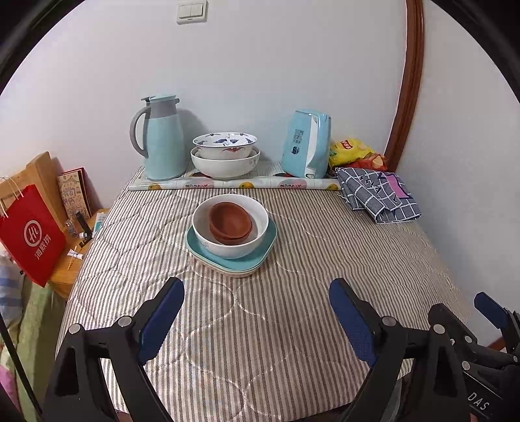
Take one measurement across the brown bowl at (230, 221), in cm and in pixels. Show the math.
Actual span ≈ 7.2 cm
Edges: (209, 223), (252, 223)
Span in the image = 252 - 209 = 43 px
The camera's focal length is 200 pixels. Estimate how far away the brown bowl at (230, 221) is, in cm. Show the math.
Distance from the camera = focal length × actual span / span in the image = 200 × 7.2 / 43 = 33.5 cm
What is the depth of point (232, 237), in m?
0.309
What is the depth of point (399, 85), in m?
0.495
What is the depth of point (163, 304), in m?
0.085
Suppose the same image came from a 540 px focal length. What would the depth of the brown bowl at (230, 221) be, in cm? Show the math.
Distance from the camera = focal length × actual span / span in the image = 540 × 7.2 / 43 = 90.4 cm
